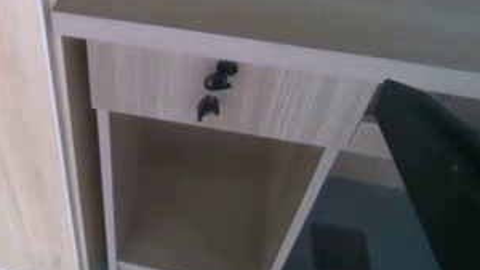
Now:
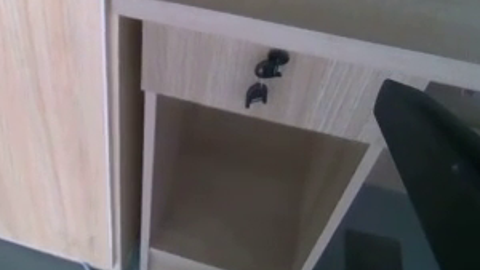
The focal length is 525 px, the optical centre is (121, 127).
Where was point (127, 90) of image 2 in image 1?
[77, 109]
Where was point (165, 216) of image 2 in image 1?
[130, 229]
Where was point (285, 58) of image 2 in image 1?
[234, 69]
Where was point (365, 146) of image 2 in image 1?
[321, 149]
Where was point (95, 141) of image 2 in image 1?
[50, 162]
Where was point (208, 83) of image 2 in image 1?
[159, 98]
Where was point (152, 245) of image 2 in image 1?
[120, 259]
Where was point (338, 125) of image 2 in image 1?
[292, 131]
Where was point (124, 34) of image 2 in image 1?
[68, 54]
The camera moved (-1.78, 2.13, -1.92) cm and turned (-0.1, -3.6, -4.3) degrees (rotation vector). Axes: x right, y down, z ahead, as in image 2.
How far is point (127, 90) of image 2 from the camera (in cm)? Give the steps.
Same point in image 1: (77, 109)
Lens distortion: small
Without the rotation = (77, 109) rotated by (0.1, 3.6, 4.3) degrees = (112, 106)
Parallax in y = 106 − 90 = 16 px
Pixels from centre = 106 − 127 = -21 px
Depth = (focal length × move down − pixels from centre × move ahead) / parallax = (525 × 2.13 − (-21) × (-1.92)) / 16 = (1118.25 − 40.32) / 16 = 1077.93 / 16 = 67.4 cm
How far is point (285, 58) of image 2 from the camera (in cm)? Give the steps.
Same point in image 1: (234, 69)
Lens distortion: small
Without the rotation = (234, 69) rotated by (0.1, 3.6, 4.3) degrees = (273, 77)
Parallax in y = 77 − 58 = 19 px
Pixels from centre = 77 − 127 = -50 px
Depth = (focal length × move down − pixels from centre × move ahead) / parallax = (525 × 2.13 − (-50) × (-1.92)) / 19 = (1118.25 − 96) / 19 = 1022.25 / 19 = 53.8 cm
